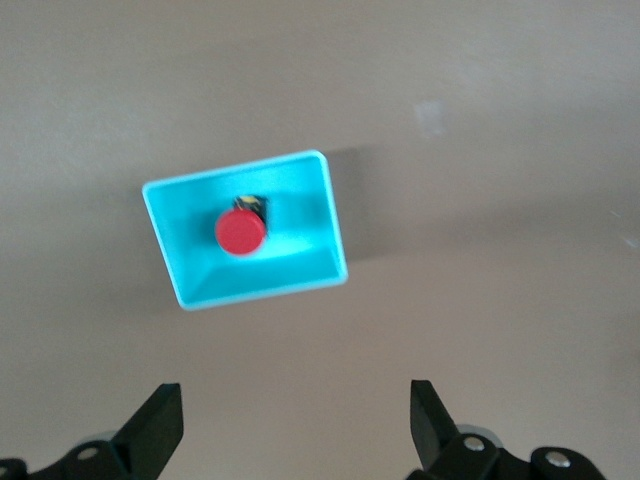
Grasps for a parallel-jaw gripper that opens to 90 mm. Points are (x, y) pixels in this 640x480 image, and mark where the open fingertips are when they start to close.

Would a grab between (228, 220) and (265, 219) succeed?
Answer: No

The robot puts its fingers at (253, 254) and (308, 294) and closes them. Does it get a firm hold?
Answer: No

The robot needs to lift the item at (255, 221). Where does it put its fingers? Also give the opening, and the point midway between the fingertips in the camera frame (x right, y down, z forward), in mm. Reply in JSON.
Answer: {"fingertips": [[216, 203], [276, 243]], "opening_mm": 60, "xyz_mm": [-64, -17, 327]}

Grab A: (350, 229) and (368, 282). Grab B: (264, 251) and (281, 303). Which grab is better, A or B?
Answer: B

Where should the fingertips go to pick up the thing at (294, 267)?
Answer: [[269, 251], [271, 303]]

